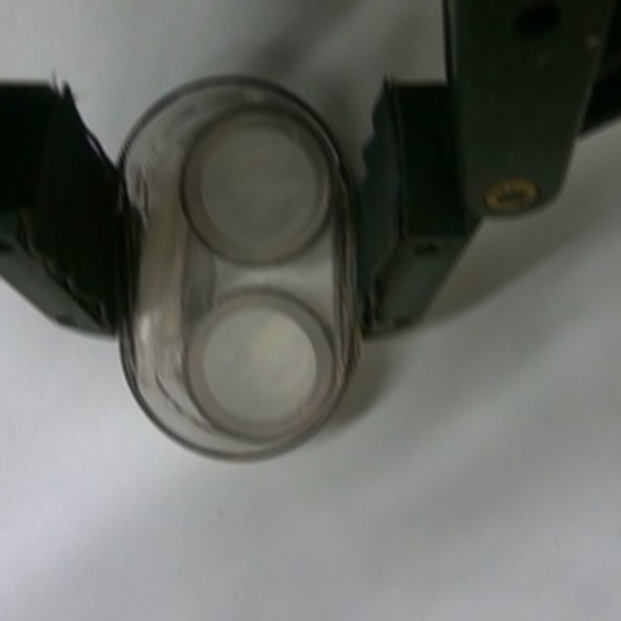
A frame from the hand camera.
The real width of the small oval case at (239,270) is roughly 4 cm.
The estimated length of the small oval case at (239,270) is 6 cm.
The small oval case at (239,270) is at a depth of 9 cm.
